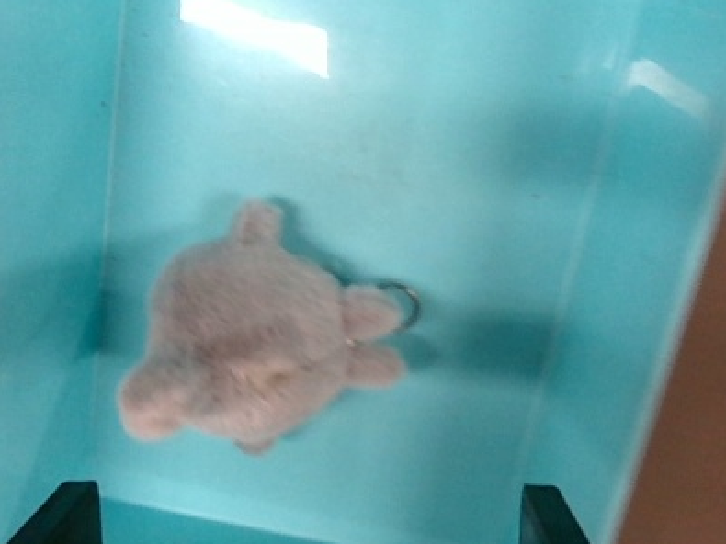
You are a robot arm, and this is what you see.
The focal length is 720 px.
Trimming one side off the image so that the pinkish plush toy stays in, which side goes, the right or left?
right

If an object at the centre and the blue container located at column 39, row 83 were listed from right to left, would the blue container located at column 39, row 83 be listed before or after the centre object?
after

